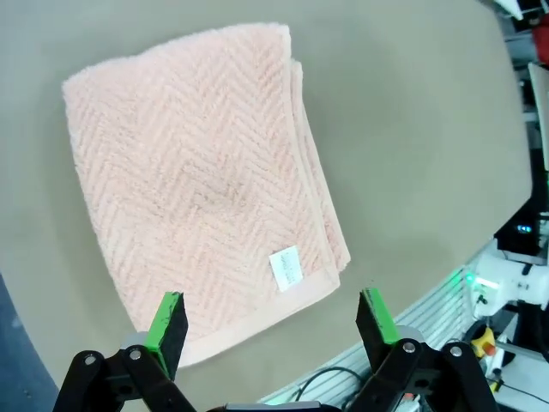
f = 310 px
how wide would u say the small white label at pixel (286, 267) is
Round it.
about 3 cm
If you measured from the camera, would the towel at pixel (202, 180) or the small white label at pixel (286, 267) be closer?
the towel
